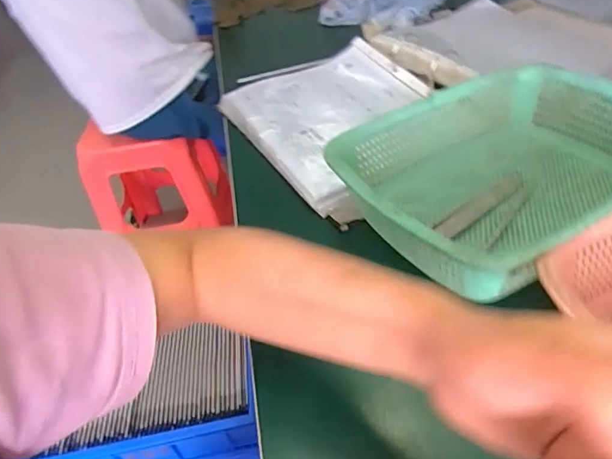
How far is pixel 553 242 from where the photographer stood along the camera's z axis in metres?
0.302

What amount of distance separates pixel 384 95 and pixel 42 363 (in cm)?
50.6

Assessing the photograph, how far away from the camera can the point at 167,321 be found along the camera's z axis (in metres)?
0.315

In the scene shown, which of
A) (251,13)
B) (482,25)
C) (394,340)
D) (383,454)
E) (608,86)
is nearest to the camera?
(394,340)

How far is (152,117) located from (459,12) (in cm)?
67.1

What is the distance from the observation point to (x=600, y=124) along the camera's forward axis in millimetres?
455

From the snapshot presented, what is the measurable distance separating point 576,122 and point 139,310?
1.501 feet

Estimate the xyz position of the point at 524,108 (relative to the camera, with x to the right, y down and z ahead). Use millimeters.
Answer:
(250, -139, 521)

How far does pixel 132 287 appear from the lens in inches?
10.41

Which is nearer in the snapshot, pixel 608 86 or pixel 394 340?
pixel 394 340

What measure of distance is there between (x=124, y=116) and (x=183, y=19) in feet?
0.815

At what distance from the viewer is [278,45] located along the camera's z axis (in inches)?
36.26

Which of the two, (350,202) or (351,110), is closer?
(350,202)

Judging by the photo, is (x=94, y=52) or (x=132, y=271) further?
(x=94, y=52)

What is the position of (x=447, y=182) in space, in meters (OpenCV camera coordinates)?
(0.153, -0.051, 0.498)

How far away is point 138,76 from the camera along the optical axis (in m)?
1.014

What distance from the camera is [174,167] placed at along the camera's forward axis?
3.918 feet

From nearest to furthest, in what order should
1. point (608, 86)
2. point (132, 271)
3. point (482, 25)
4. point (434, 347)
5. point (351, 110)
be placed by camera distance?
1. point (434, 347)
2. point (132, 271)
3. point (608, 86)
4. point (351, 110)
5. point (482, 25)

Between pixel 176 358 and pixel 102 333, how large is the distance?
616 millimetres

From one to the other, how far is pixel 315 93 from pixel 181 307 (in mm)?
411

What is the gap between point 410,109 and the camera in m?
0.470

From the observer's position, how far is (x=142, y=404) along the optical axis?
2.684ft

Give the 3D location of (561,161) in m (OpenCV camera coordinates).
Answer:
(0.275, -0.074, 0.486)
